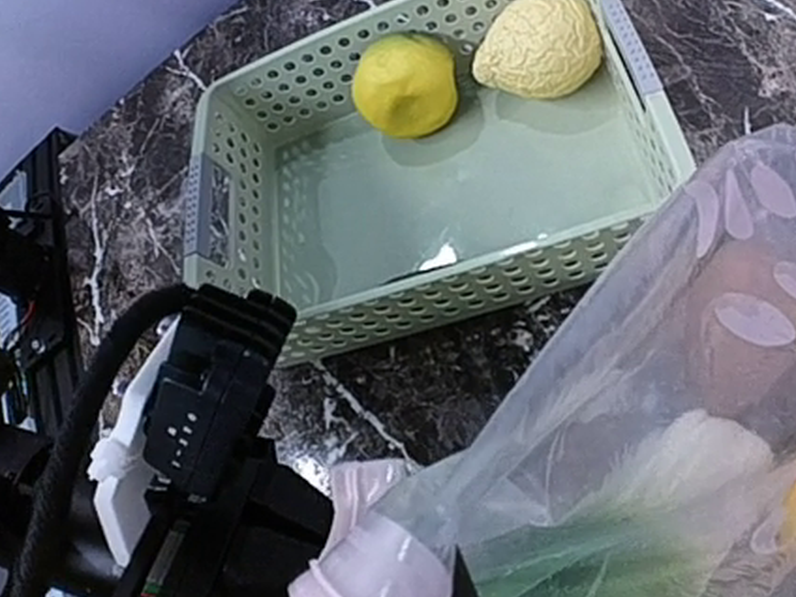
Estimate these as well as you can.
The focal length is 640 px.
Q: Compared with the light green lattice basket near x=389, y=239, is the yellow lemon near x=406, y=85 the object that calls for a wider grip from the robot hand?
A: no
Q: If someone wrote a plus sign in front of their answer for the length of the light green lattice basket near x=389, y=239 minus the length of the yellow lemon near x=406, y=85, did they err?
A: no
